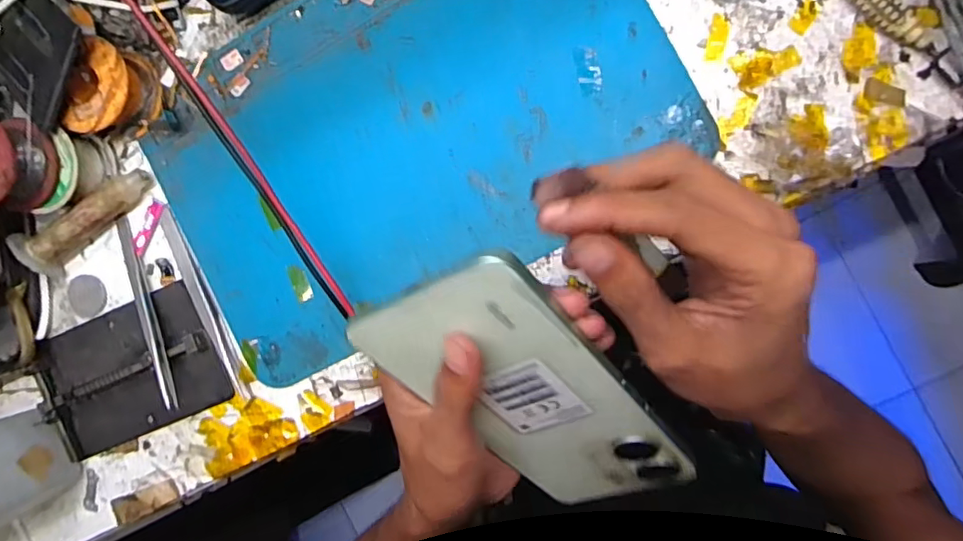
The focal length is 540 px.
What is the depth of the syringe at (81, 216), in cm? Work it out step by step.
Edges: (16, 259), (154, 181)
Physical size across the view ≈ 9.6 cm
Size in the image = √((154 − 16)² + (259 − 181)²) = 159 px
Depth = focal length × physical size / size in the image = 540 × 9.6 / 159 = 32.6 cm
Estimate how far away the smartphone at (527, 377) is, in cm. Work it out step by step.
Edges: (347, 329), (695, 475)
Physical size across the view ≈ 16.0 cm
Size in the image = √((695 − 347)² + (475 − 329)²) = 377 px
Depth = focal length × physical size / size in the image = 540 × 16.0 / 377 = 22.9 cm
